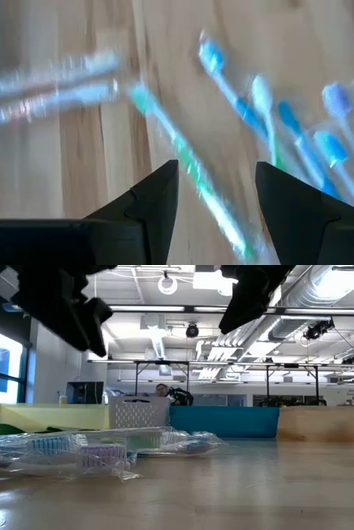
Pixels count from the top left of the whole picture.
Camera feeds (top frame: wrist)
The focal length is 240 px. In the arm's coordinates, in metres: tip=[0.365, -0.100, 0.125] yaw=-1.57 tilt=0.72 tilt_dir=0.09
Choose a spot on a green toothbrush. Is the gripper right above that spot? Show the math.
Green toothbrush: pixel (192, 164)
Spot straight below the gripper: (217, 199)
Error right in the image ≈ -0.021 m
Error up in the image ≈ 0.031 m
Image right, in the arm's axes = (cos(yaw), sin(yaw)) = (cos(-1.57), sin(-1.57)) = (0.001, -1.000)
Image up, in the arm's axes = (-sin(yaw), cos(yaw)) = (1.000, 0.001)
Move = error right · image right + error up · image up = -0.021 · (0.001, -1.000) + 0.031 · (1.000, 0.001) = (0.031, 0.021) m
Target = tip + move = (0.365, -0.100) + (0.031, 0.021) = (0.396, -0.079) m
Length of the move = √(0.031² + 0.021²) = 0.037 m
Lined up (within 0.02 m)? 0.037 ≥ 0.02, so no
